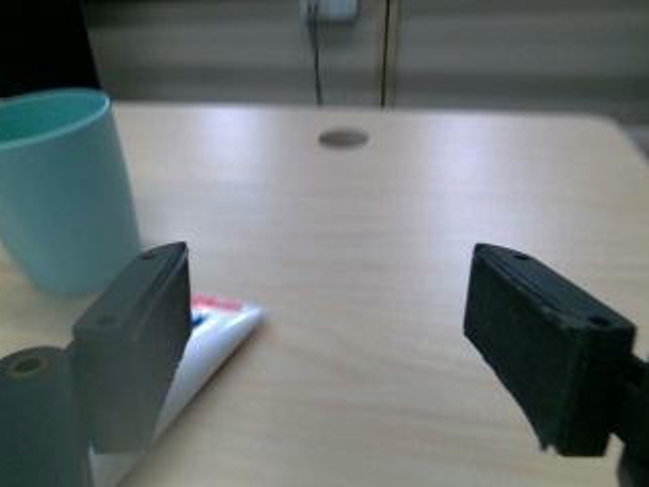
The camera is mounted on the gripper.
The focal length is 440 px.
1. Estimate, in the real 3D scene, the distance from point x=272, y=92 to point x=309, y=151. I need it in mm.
1183
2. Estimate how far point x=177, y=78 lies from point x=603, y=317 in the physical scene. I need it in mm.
1691
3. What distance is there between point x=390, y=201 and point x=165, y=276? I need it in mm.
266
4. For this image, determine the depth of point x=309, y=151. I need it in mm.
415
